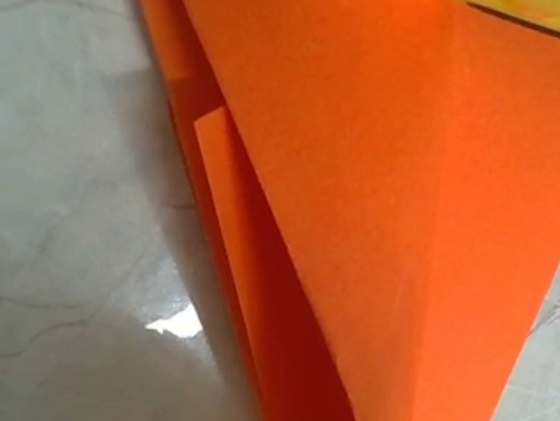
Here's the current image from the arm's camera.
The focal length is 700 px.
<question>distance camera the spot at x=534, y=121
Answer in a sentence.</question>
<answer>The camera is 102 mm from the spot at x=534, y=121.</answer>
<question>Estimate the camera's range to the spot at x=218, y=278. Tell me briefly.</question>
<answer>75 mm.</answer>
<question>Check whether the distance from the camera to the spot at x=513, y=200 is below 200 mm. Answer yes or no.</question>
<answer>yes</answer>
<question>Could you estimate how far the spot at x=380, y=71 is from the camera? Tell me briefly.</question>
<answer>Roughly 81 mm from the viewpoint.</answer>
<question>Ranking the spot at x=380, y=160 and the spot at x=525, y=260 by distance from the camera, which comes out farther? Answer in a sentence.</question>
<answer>The spot at x=525, y=260 lies farther out.</answer>
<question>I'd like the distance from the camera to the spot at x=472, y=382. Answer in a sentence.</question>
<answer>The camera is 105 mm from the spot at x=472, y=382.</answer>
